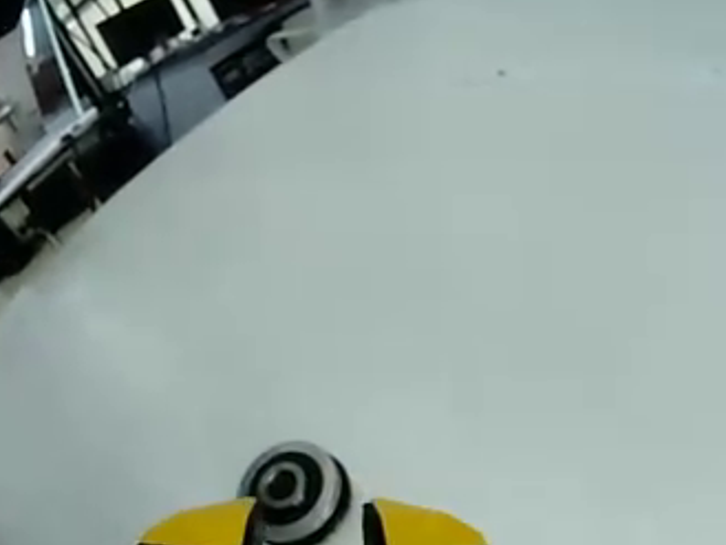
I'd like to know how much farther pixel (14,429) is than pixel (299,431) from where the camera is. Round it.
It's 3 inches deeper.
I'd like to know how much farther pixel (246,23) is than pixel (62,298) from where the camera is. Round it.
It's 64 inches deeper.
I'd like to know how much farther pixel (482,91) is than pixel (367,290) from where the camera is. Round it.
It's 6 inches deeper.
